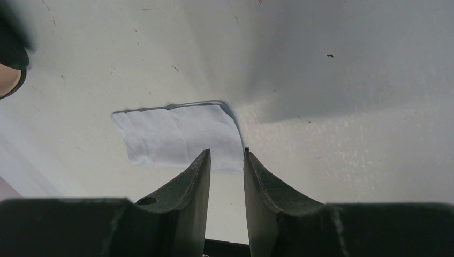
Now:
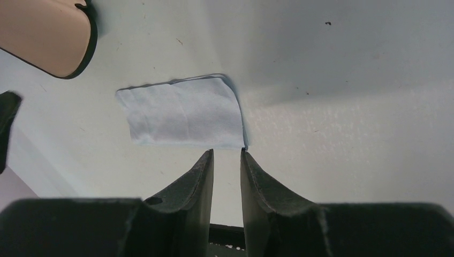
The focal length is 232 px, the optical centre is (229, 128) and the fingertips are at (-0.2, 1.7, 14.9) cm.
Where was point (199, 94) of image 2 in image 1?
[198, 120]
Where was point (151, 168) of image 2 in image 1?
[150, 187]
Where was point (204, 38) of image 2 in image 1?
[201, 66]
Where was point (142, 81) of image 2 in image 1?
[138, 105]
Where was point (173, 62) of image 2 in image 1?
[170, 88]
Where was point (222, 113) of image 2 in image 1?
[222, 139]
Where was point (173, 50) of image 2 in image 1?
[168, 76]
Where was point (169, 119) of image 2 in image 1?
[168, 143]
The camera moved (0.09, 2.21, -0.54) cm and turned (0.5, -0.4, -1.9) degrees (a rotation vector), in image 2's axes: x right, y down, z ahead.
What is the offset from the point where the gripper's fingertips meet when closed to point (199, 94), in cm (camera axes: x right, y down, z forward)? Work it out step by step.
Same point in image 1: (198, 120)
Lens distortion: small
With the camera's turn undone = (198, 120) rotated by (-0.5, 0.4, 1.9) degrees = (200, 121)
Disparity in y = 121 - 94 = 27 px
Pixels from centre = 121 - 128 = -7 px
Depth = (focal length · move down - pixels from centre · move ahead) / disparity = (232 · 2.21 - (-7) · (-0.54)) / 27 = (512.72 - 3.78) / 27 = 508.94 / 27 = 18.8 cm
Right of the camera = (x - centre x) · depth / focal length = (199 - 229) · 18.8 / 232 = -2.4 cm
Down from the camera = (y - centre y) · depth / focal length = (94 - 128) · 18.8 / 232 = -2.8 cm
From the fingertips = (right, down, depth) - fingertips = (-2.4, -2.8, 18.8) - (-0.2, 1.7, 14.9) = (-2.2, -4.5, 3.9) cm
Between the fingers? no
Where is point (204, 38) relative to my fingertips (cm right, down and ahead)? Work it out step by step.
Same point in image 1: (201, 66)
Lens distortion: small
With the camera's turn undone = (201, 66) rotated by (-0.5, 0.4, 1.9) degrees = (205, 67)
Disparity in y = 67 - 38 = 29 px
Pixels from centre = 67 - 128 = -61 px
Depth = (focal length · move down - pixels from centre · move ahead) / disparity = (232 · 2.21 - (-61) · (-0.54)) / 29 = (512.72 - 32.94) / 29 = 479.78 / 29 = 16.5 cm
Right of the camera = (x - centre x) · depth / focal length = (204 - 229) · 16.5 / 232 = -1.8 cm
Down from the camera = (y - centre y) · depth / focal length = (38 - 128) · 16.5 / 232 = -6.4 cm
From the fingertips = (right, down, depth) - fingertips = (-1.8, -6.4, 16.5) - (-0.2, 1.7, 14.9) = (-1.6, -8.1, 1.6) cm
Between the fingers? no
